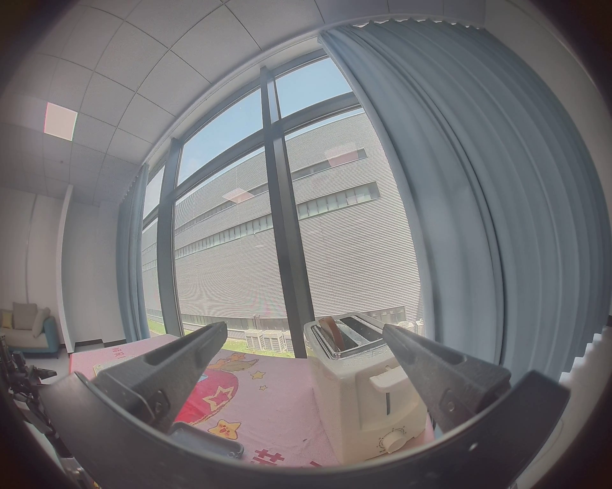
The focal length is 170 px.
The point at x=157, y=225 or the point at x=338, y=244: which one is nearer the camera?
the point at x=338, y=244
Is the point at x=263, y=178 nearer to the camera than the point at x=196, y=132, or the other way round?
the point at x=263, y=178
Which object has the greater depth, the point at x=342, y=137 or the point at x=220, y=272?
the point at x=220, y=272
i need the depth for the point at x=225, y=105
Give it in centimetres.
121.4cm
Measure the straight-line distance from the point at x=338, y=244 to the point at x=157, y=225. Give it in centimetres.
158.3cm
what is distance between the point at x=220, y=272 and the point at x=225, y=105
Give it in centimetres.
157.3cm
